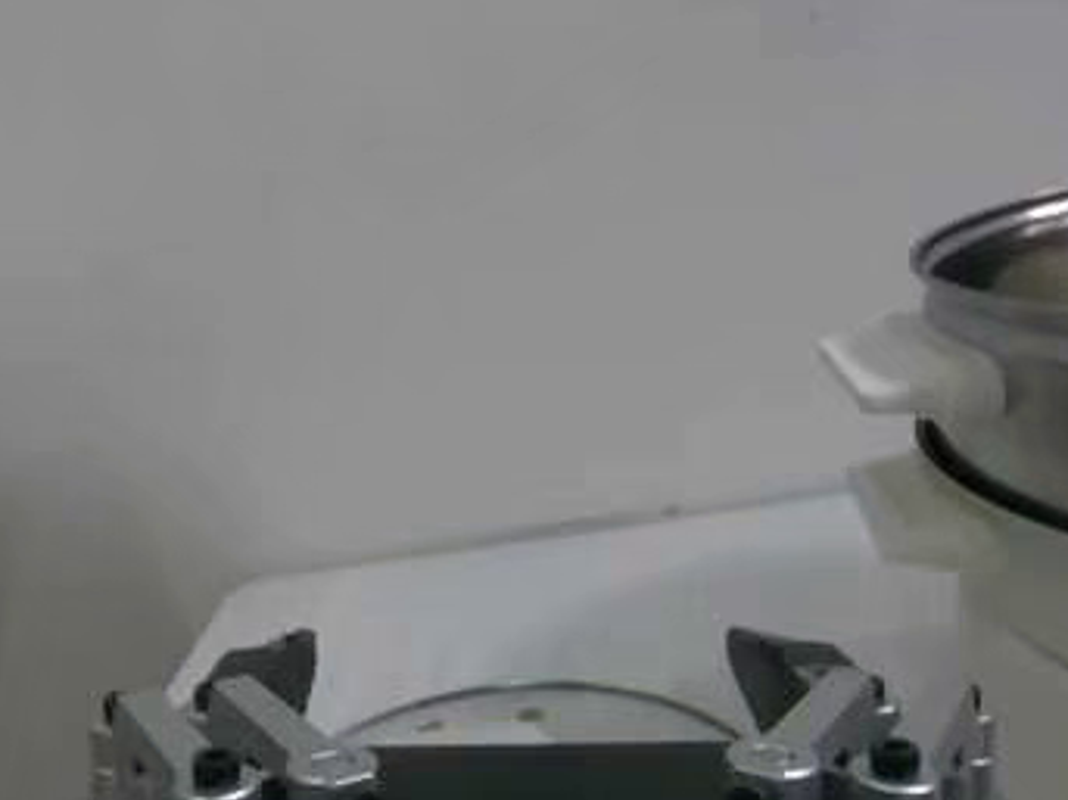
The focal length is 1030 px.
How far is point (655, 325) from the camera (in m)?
0.709
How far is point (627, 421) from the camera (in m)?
0.728
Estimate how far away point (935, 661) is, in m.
0.512
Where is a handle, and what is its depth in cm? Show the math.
Position in the image: (907, 368)
Opposite edges: (829, 365), (997, 365)
Size in pixels = 997 - 829 = 168 px
Physical size: about 5.9 cm
Depth = focal length * physical size / size in pixels = 1030 * 5.9 / 168 = 36.2 cm
